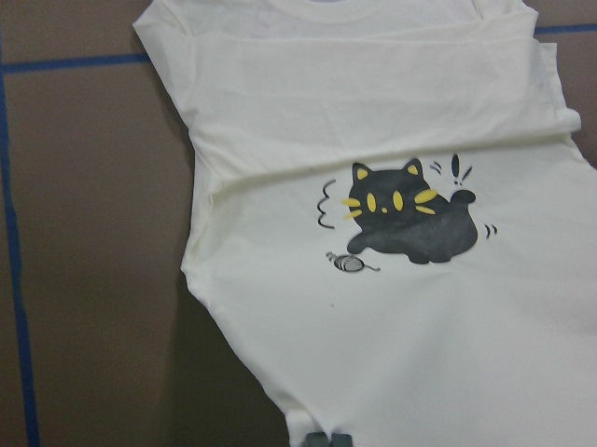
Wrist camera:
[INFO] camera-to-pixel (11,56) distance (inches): 17.5
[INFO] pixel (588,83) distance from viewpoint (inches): 20.8
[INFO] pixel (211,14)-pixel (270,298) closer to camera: pixel (270,298)
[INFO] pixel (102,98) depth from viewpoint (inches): 17.5
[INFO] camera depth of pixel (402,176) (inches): 17.2
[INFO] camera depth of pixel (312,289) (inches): 14.6
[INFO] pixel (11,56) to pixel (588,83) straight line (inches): 25.8
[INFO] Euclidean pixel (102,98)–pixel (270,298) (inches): 10.8
